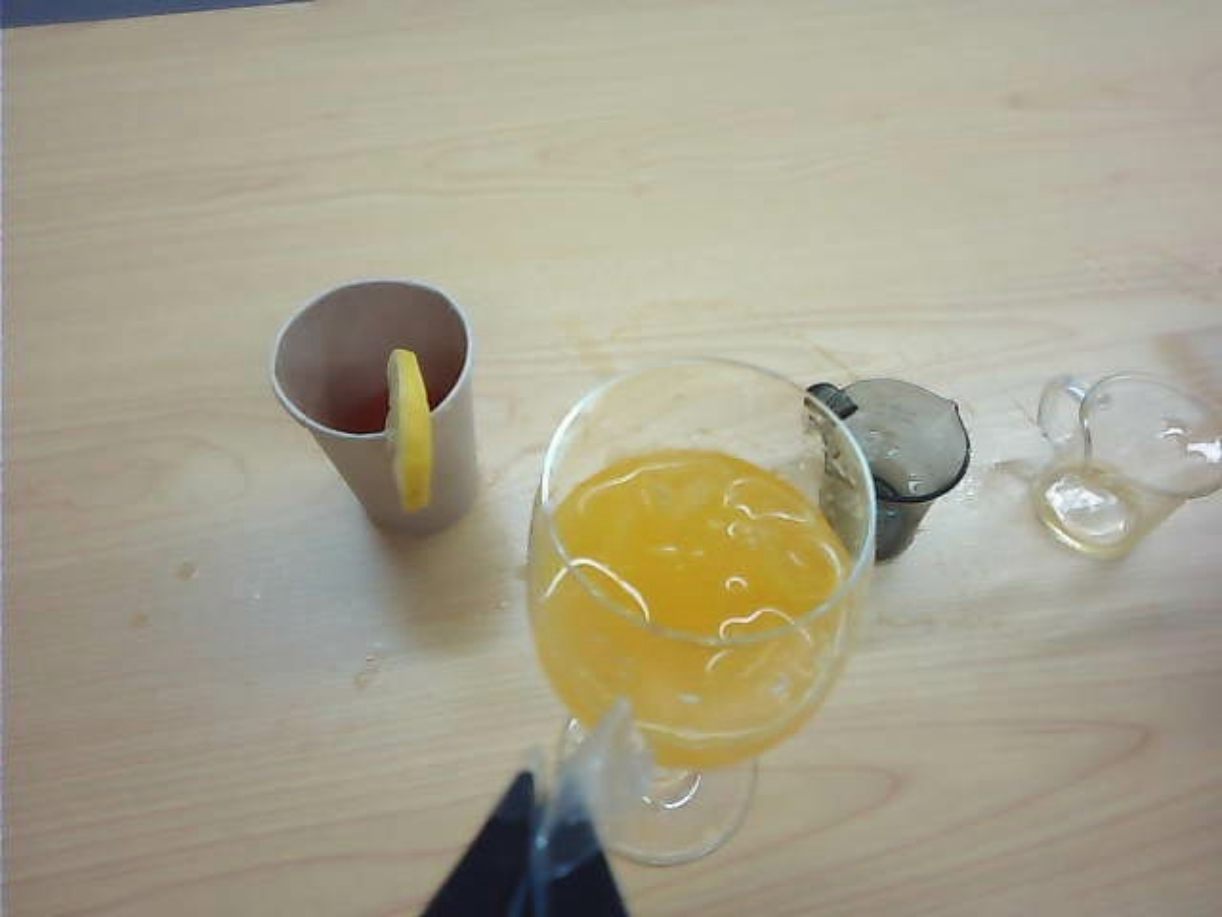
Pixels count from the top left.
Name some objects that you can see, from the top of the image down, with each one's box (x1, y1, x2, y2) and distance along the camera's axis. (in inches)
1. white paper cup: [271, 279, 477, 533]; 13.5 in
2. yellow lemon slice: [386, 350, 433, 512]; 10.6 in
3. clear glass cup: [1031, 373, 1222, 558]; 16.3 in
4. gray glass cup: [808, 378, 970, 562]; 13.5 in

